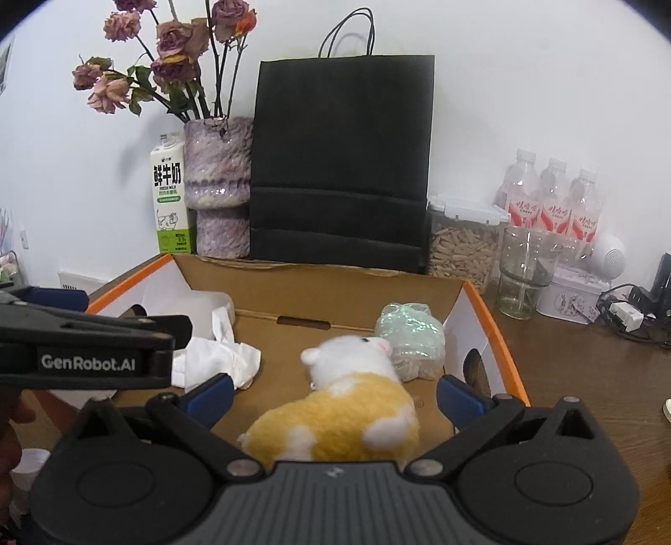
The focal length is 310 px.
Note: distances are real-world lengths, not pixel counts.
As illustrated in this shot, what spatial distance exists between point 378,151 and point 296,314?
232 millimetres

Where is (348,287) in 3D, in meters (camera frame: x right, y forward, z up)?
(0.012, 0.314, 0.016)

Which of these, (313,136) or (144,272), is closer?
(144,272)

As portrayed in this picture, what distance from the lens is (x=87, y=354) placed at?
0.07 m

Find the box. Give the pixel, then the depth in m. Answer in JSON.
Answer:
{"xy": [496, 337], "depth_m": 0.201}

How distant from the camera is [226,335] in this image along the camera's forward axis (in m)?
0.27

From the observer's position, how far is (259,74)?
35.5 cm

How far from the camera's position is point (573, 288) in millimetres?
351

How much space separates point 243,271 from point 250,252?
6.23 inches

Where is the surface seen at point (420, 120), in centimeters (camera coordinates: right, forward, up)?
(10.5, 32.9, 22.6)

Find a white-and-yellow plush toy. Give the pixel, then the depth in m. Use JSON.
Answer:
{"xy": [336, 415], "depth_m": 0.155}

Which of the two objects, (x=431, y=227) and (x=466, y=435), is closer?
(x=466, y=435)

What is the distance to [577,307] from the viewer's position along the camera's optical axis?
0.36 metres

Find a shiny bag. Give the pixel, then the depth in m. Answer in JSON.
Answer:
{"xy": [409, 340], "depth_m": 0.235}

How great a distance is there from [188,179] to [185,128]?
90 mm

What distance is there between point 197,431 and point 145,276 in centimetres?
27.6

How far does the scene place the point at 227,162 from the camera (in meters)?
0.42

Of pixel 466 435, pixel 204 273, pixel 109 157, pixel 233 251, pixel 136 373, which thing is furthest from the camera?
pixel 109 157

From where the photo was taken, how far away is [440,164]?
0.45 metres

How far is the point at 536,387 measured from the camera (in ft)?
0.83
